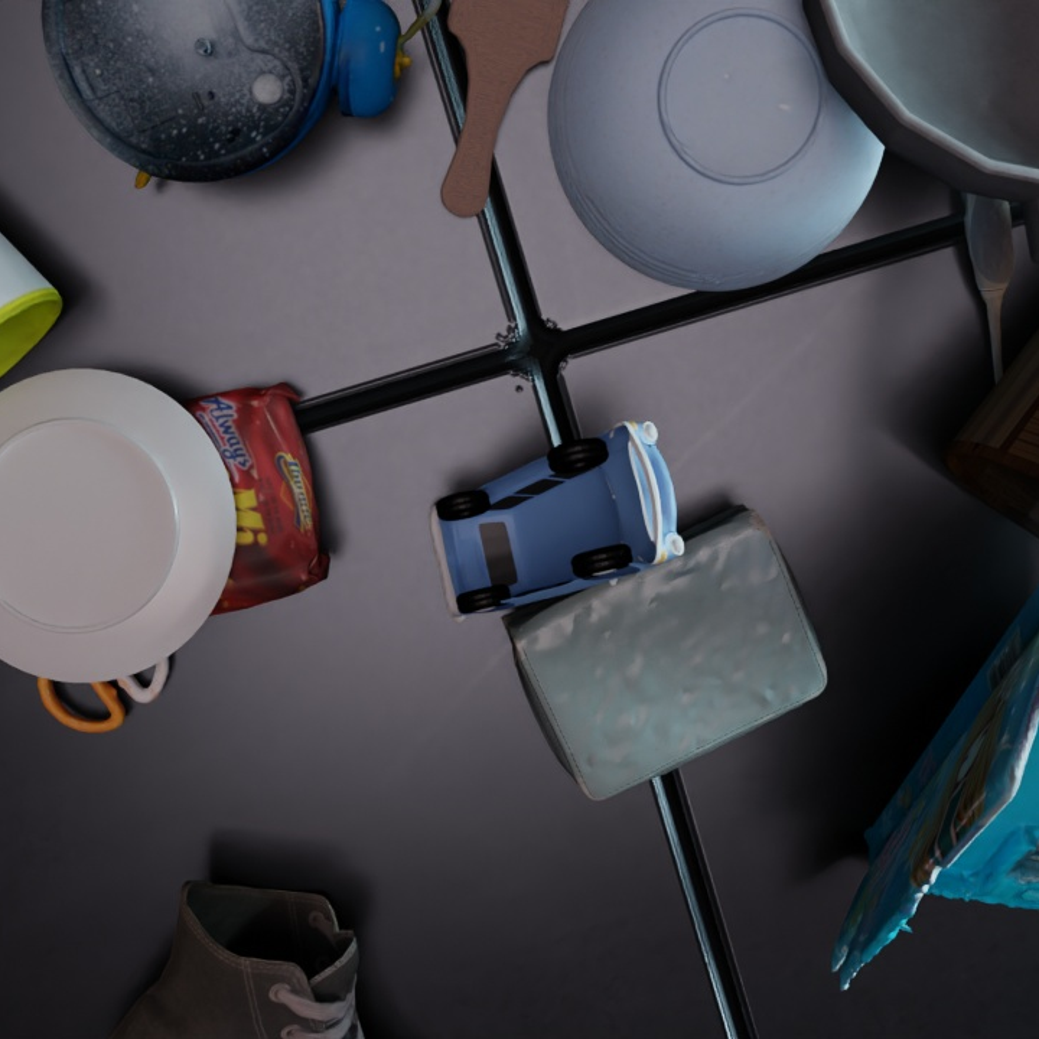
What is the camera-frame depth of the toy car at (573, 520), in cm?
55.6
